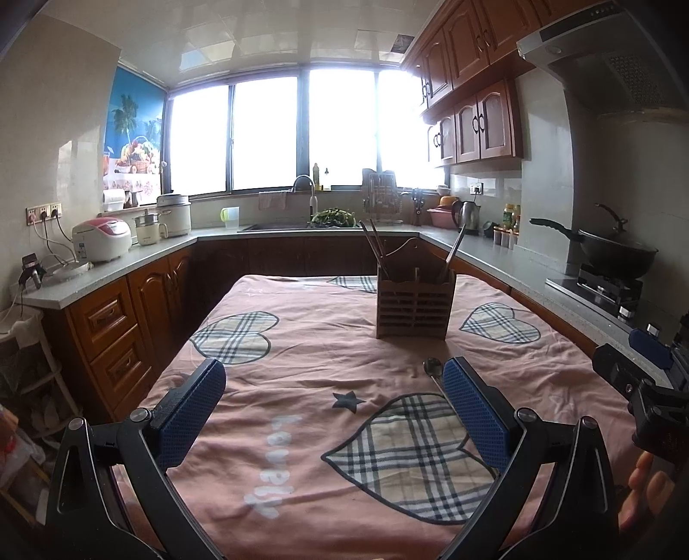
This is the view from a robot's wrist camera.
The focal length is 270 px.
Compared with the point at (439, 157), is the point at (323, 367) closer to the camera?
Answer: Yes.
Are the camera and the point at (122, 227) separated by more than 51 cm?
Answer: Yes.
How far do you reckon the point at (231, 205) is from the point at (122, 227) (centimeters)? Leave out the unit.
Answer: 111.8
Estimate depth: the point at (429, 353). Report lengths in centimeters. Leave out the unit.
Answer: 44.2
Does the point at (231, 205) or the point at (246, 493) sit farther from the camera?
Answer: point at (231, 205)
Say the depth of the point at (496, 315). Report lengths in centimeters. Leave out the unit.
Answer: 55.2
